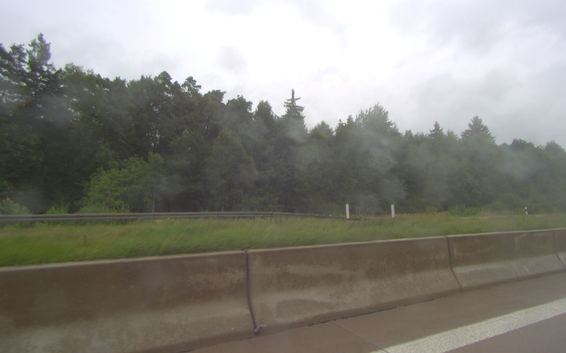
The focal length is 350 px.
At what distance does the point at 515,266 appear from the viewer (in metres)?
6.34

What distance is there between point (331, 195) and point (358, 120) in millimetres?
13808

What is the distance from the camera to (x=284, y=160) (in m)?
54.2

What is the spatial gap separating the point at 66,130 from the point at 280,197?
3105 cm

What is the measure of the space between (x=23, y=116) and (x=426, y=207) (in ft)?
173

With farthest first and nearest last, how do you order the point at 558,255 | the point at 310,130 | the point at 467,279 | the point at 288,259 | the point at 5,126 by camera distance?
the point at 310,130 > the point at 5,126 > the point at 558,255 > the point at 467,279 > the point at 288,259

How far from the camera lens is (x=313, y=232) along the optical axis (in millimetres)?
4582

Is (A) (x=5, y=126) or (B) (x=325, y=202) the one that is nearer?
(A) (x=5, y=126)

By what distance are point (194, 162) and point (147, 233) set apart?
48098 mm

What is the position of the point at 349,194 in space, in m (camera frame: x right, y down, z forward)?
(11.19, 2.95, 59.42)

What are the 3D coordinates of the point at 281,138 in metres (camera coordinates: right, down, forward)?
(-0.37, -5.81, 56.31)

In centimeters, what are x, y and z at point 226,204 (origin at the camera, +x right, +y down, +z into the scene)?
(-828, 399, 5097)

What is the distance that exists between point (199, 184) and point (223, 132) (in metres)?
7.53

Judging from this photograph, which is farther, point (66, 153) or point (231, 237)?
point (66, 153)

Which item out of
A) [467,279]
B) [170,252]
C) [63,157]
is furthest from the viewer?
[63,157]

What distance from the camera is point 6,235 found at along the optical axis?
3.52 metres

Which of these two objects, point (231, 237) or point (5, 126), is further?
point (5, 126)

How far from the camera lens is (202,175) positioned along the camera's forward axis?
50801 millimetres

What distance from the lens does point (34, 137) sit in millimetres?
40901

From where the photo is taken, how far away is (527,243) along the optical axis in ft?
22.8

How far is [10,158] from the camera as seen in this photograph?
128 ft

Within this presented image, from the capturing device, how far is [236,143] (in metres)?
48.6

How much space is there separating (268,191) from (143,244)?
46.6m
